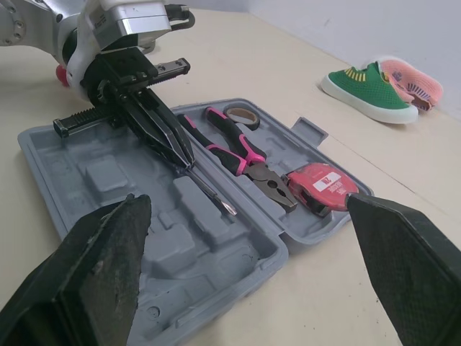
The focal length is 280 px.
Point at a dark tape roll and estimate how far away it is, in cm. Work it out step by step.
Pixel: (240, 115)
Edge pixels: (227, 109), (259, 124)
Span in the image = sqrt((259 - 227)^2 + (124 - 109)^2) = 35 px
Physical span: about 4.2 cm
Depth = focal length * physical span / span in the image = 280 * 4.2 / 35 = 33.6 cm
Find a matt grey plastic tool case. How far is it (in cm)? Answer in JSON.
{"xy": [209, 257], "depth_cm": 18.0}
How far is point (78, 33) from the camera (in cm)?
20.5
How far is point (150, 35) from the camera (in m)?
0.194
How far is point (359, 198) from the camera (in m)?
0.093
